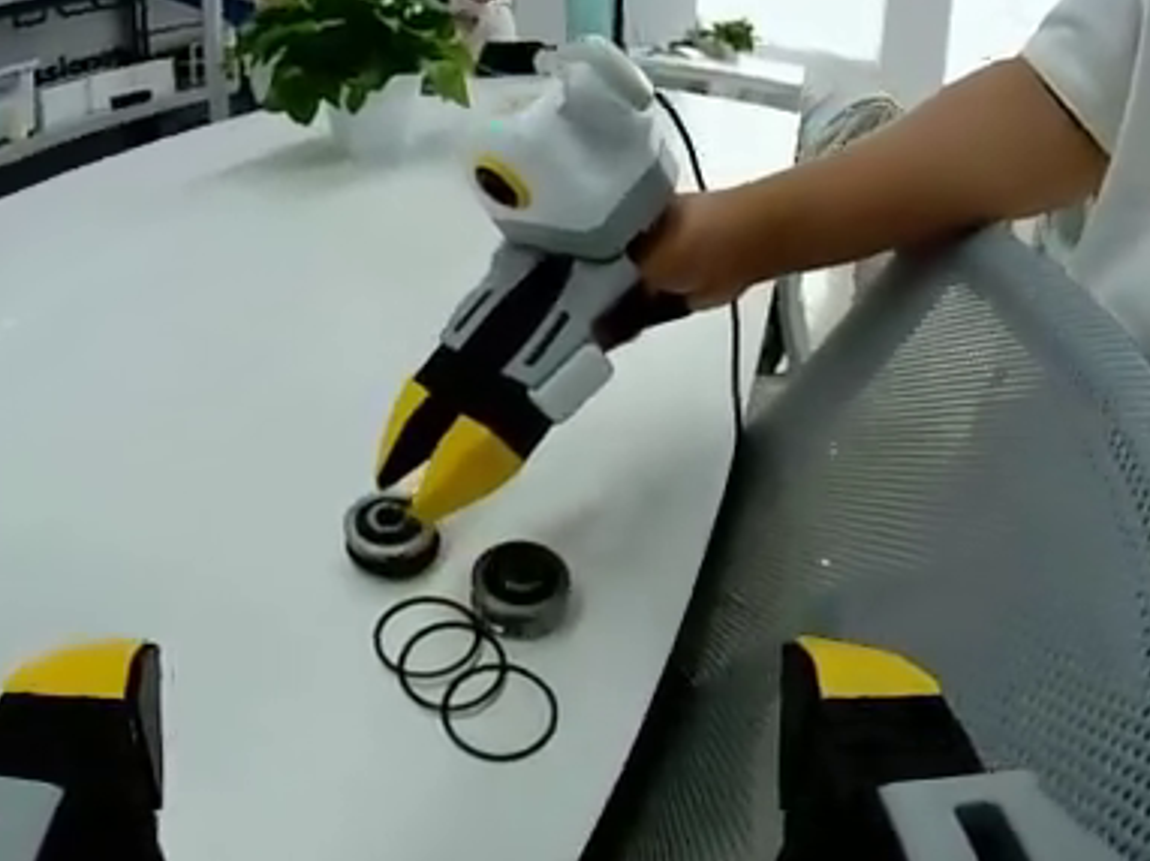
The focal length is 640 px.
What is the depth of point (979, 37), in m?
3.795
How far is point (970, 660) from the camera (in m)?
0.141
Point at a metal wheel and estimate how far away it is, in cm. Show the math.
Position in the image: (516, 585)
Edges: (471, 588), (570, 588)
Size in the image = 570 − 471 = 99 px
True size ≈ 4.1 cm
Depth = focal length × true size / size in the image = 640 × 4.1 / 99 = 26.5 cm
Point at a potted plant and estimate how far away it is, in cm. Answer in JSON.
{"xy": [344, 34], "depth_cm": 79.7}
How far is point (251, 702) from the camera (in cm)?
21.5
